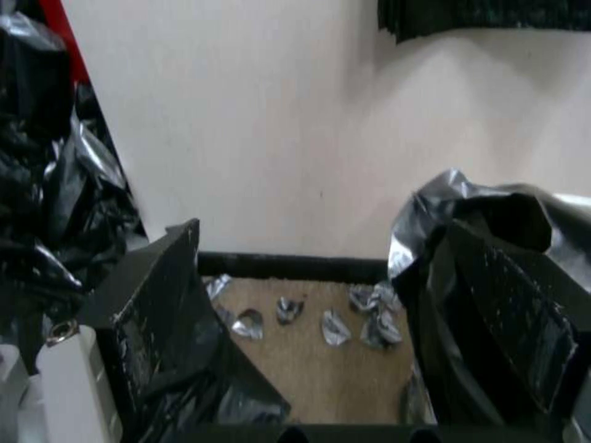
1. What distance is the point at (292, 232) from the camera at, in centimetres?
59.1
2. How far from the camera would you say the point at (305, 147) is, in centimetres?
49.4
3. what is the distance from camera to the point at (40, 60) minus the distance to the point at (278, 82)
Report lengths in centimetres.
11.7
4. how far apart the point at (289, 403) and the point at (40, 60)
Report lengths in centimetres.
65.6
5. How far is the point at (239, 134) from me, looking through this camera, in centimetres?
49.7
6. In this image, is the point at (61, 302) over 76 cm away from the camera? Answer yes or no.
No
